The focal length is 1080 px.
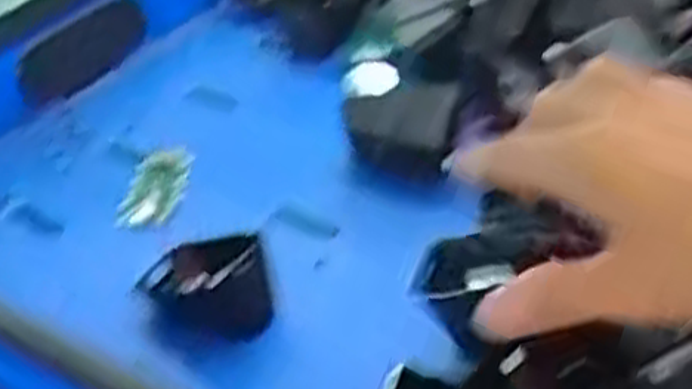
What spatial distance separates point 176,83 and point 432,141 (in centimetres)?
21.5

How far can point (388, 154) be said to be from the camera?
23.32 inches

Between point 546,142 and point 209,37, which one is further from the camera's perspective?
point 209,37

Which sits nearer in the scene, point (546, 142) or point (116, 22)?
point (546, 142)

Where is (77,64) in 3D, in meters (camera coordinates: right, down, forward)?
(-0.177, -0.086, 0.715)

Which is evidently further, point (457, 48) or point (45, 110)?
point (45, 110)

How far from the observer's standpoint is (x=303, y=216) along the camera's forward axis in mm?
600

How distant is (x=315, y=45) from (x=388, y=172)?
0.168m

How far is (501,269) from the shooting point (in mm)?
449

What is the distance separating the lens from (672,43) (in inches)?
23.84

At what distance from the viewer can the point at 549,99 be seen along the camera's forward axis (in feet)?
1.343

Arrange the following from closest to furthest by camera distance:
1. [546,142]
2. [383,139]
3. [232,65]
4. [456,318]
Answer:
1. [546,142]
2. [456,318]
3. [383,139]
4. [232,65]

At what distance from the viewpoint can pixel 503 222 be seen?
45.5 centimetres

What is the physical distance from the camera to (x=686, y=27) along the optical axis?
0.591 m

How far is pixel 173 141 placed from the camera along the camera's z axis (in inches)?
26.02

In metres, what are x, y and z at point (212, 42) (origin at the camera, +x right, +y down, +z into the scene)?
(-0.091, -0.104, 0.740)

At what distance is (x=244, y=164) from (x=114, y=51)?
15.1cm

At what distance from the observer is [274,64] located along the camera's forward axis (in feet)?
2.379

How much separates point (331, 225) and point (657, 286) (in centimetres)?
25.9

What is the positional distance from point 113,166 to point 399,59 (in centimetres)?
18.4

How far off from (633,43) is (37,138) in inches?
14.70

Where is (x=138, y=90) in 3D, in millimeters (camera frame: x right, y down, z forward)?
(-137, -68, 714)

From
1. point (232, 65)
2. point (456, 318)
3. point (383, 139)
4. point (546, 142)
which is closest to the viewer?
point (546, 142)
